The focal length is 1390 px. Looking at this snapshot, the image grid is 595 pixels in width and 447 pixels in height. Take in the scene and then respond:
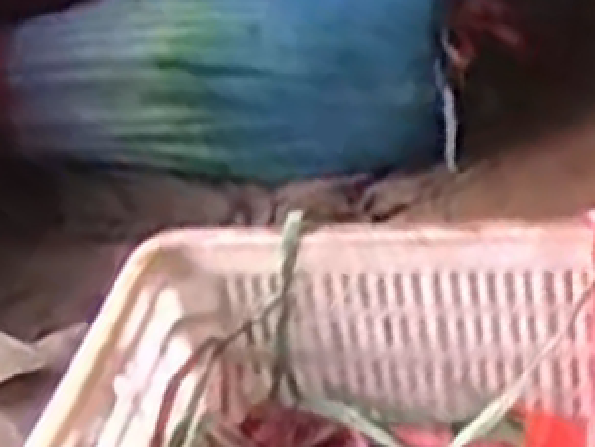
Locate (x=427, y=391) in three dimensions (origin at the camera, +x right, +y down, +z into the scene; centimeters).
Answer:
(10.0, 12.9, 106.6)

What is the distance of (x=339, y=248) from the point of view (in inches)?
39.81

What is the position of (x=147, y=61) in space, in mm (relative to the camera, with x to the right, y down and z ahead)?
(-179, -194, 1673)

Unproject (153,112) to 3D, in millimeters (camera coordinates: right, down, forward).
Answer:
(-173, -134, 1687)

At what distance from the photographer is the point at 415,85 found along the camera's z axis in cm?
153.1

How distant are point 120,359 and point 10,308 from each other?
720mm

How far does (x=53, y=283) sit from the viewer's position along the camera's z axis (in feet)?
5.391

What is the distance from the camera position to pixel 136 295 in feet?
3.271

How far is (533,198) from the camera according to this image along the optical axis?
1.531 metres

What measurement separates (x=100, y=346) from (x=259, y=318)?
0.158 m

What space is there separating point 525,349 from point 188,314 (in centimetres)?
25.6

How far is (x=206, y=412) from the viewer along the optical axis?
1.069 metres

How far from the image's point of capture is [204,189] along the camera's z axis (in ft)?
5.547

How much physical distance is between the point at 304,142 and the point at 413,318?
0.580 metres

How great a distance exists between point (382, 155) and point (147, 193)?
0.298 meters

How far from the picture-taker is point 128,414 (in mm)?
970

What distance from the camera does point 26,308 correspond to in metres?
1.636

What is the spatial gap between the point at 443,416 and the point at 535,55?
929 millimetres
